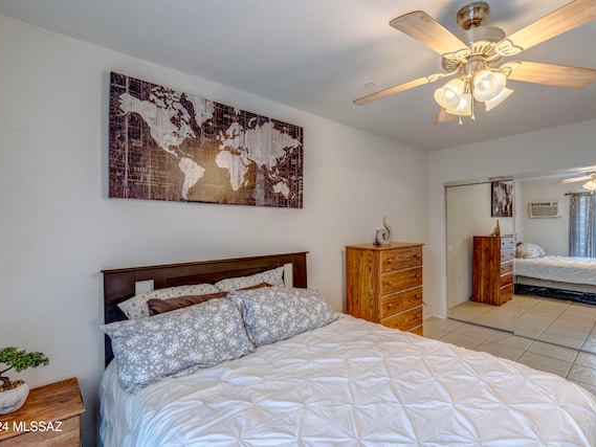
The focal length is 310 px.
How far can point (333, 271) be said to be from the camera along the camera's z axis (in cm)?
329

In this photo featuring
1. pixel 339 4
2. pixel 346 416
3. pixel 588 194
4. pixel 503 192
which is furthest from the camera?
pixel 503 192

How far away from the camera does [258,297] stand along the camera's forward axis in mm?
2060

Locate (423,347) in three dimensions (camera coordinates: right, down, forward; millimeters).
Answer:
(762, 748, 1845)

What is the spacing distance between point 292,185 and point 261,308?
49.6 inches

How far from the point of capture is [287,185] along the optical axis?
283 cm

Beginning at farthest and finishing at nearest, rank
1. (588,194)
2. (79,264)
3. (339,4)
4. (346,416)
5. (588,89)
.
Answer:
(588,194) > (588,89) > (79,264) > (339,4) > (346,416)

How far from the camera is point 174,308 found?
1868mm

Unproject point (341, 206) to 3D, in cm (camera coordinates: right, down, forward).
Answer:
(49, -18, 338)

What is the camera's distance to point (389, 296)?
3030 mm

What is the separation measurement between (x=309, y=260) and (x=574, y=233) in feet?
10.3

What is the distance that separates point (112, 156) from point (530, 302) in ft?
15.6

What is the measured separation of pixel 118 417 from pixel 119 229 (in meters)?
1.06

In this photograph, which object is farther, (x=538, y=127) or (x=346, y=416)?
(x=538, y=127)

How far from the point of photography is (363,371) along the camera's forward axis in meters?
1.57

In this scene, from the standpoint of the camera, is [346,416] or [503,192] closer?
[346,416]

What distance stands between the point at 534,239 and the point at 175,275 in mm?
4193

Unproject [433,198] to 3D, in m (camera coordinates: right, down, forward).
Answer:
(2.05, -0.38, 4.61)

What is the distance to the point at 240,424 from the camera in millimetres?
1173

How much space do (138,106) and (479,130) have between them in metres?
3.50

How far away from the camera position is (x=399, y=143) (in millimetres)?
4102

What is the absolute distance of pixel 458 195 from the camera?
179 inches

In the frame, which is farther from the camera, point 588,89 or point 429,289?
point 429,289
